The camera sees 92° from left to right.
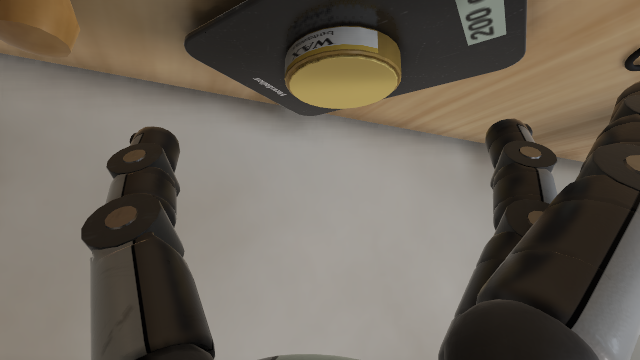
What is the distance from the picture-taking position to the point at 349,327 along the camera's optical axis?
37.3 centimetres

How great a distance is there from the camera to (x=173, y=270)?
3.07 inches

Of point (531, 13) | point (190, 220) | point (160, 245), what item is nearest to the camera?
point (160, 245)

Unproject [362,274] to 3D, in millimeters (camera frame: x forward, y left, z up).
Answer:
(392, -54, -119)

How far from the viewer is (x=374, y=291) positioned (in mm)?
396

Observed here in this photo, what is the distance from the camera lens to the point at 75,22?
0.138 meters

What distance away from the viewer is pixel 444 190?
48.0 centimetres

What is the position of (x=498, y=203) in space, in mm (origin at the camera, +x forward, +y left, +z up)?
(97, -56, -7)

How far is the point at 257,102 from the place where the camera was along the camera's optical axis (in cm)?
36.7

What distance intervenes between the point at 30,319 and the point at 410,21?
36.6cm

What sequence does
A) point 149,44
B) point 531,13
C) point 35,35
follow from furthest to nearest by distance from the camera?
point 149,44
point 531,13
point 35,35

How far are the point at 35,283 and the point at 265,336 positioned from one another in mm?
207

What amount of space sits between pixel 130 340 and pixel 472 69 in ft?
0.941

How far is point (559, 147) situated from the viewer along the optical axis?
0.561m

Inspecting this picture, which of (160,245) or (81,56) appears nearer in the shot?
(160,245)

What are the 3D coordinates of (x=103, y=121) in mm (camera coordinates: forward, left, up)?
(295, 205, 55)

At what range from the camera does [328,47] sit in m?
0.203

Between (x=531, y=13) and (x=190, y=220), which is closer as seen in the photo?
(x=531, y=13)

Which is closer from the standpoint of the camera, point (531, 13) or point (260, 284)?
point (531, 13)

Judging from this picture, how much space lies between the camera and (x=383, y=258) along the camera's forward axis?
0.410m

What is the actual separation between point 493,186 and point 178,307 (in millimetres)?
103

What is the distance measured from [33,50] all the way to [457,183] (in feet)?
1.645

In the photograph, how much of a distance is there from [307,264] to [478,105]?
280 mm
